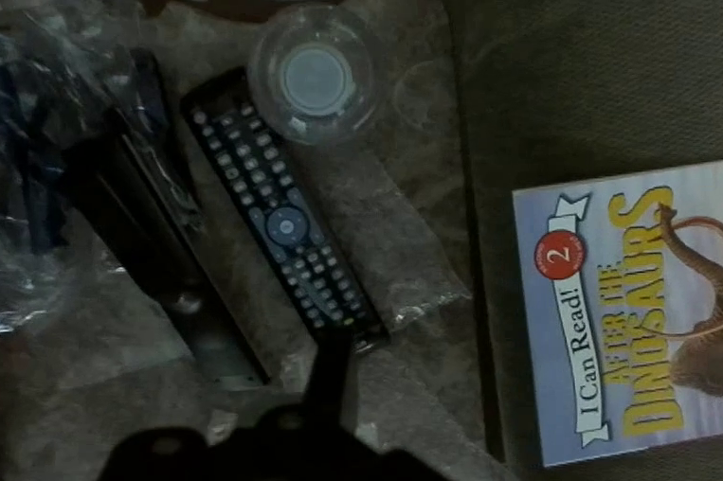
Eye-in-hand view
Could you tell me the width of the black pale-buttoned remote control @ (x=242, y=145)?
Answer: About 4.4 centimetres.
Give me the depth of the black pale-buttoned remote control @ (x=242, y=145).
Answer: About 43.4 centimetres.
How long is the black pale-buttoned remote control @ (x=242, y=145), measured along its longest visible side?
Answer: About 20.2 centimetres.
